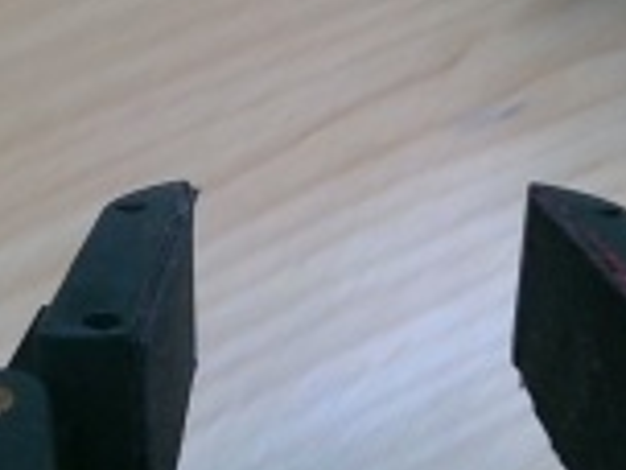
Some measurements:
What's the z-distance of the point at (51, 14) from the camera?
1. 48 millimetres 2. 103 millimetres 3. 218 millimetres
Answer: 3
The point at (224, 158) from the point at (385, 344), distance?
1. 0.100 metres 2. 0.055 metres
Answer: 2
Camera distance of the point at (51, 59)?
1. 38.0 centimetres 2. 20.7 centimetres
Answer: 2
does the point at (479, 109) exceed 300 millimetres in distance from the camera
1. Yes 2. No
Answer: 2
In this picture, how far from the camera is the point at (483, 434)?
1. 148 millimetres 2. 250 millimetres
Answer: 1
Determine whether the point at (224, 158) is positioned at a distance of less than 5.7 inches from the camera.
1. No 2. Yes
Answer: 1
